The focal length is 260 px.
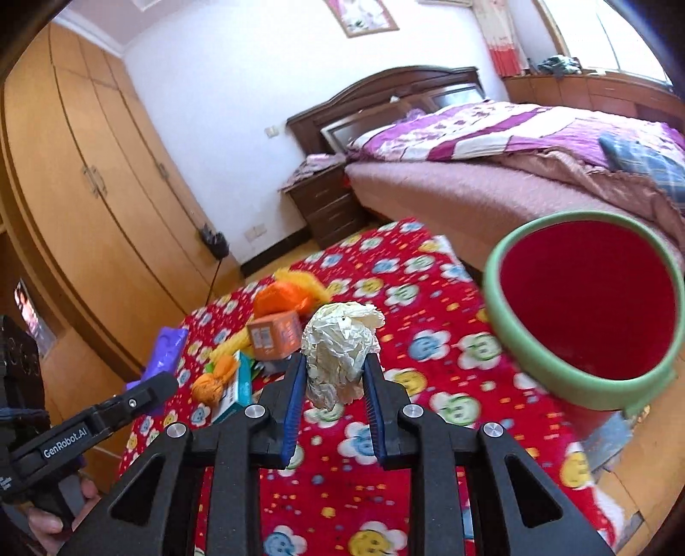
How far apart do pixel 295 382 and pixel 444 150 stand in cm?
119.2

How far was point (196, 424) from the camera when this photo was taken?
0.901ft

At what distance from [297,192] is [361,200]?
0.431 m

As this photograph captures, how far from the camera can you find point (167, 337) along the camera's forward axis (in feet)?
0.565

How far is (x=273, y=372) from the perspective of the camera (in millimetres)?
290

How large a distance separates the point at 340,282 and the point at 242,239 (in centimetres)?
185.2

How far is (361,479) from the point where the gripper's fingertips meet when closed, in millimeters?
105

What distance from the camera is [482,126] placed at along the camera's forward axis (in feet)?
3.714

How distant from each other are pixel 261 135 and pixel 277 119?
175mm

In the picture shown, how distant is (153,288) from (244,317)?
2.060ft

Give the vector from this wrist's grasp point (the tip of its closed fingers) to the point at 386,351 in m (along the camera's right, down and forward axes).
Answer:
(0.046, 0.020, 0.117)

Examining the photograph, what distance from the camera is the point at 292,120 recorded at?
1686 millimetres

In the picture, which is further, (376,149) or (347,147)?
(347,147)

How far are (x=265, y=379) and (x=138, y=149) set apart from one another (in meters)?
1.598

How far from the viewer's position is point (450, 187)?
0.791 metres

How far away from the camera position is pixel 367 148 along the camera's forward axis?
1.496 metres

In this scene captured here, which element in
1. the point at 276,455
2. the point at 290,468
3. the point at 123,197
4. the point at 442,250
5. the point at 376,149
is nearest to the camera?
the point at 276,455

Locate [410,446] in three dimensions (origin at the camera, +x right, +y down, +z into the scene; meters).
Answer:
(0.021, 0.044, 0.064)

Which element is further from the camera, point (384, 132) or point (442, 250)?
point (384, 132)

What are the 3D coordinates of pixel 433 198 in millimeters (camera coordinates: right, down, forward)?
(358, -350, 894)

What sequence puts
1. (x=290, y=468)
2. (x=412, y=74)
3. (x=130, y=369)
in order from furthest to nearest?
(x=412, y=74)
(x=130, y=369)
(x=290, y=468)

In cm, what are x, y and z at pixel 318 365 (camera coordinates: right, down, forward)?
(-0.8, 3.2, 11.3)

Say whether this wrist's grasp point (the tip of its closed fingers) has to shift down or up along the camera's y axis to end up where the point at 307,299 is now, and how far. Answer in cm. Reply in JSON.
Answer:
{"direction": "up", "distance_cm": 2.8}

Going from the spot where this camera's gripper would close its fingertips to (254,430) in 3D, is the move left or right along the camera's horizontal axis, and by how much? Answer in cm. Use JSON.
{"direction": "left", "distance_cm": 2.6}

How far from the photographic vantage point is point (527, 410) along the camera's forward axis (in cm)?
13.5

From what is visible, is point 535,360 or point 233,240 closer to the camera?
point 535,360

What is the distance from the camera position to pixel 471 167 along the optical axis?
2.652ft
